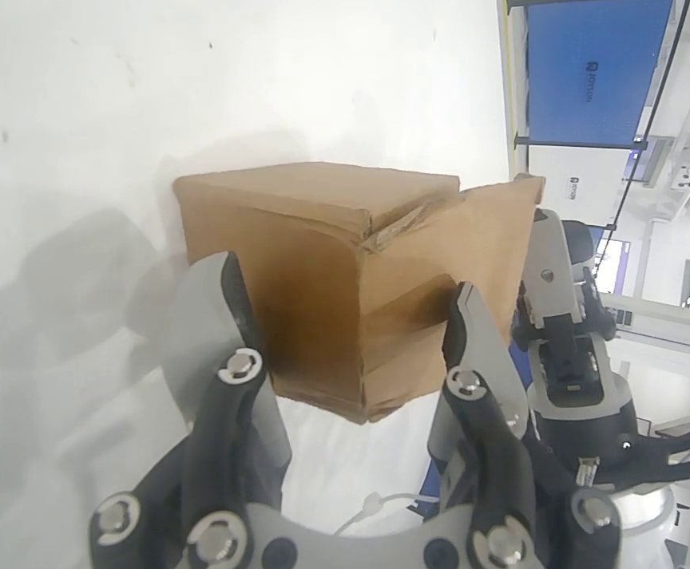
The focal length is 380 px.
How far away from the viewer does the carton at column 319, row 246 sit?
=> It's roughly 0.10 m from the lens.
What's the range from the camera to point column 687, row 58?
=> 4.14 m or so.
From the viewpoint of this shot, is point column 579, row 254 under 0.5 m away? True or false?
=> True.
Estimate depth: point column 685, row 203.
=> Around 5.04 m.
